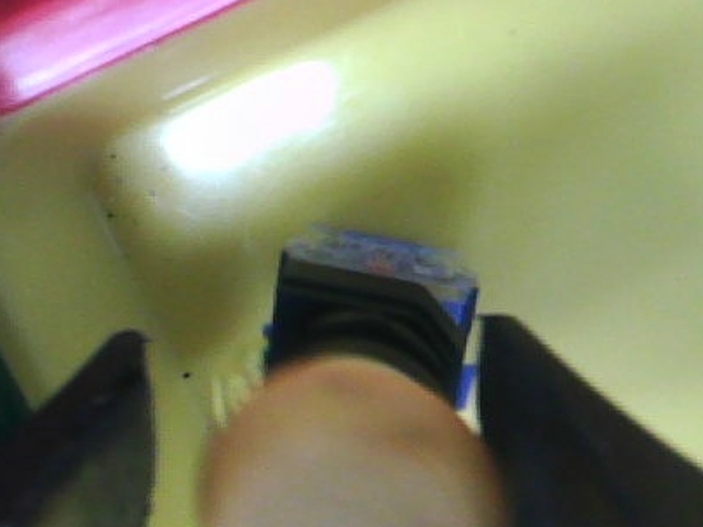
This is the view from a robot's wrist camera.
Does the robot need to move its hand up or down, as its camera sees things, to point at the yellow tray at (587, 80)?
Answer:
Up
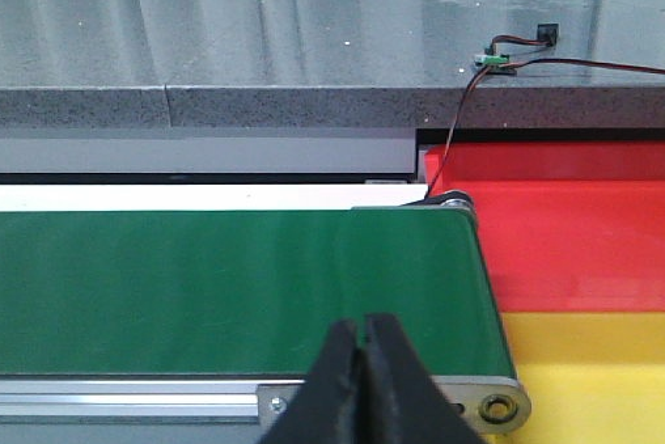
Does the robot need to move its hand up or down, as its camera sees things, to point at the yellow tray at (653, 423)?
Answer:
Down
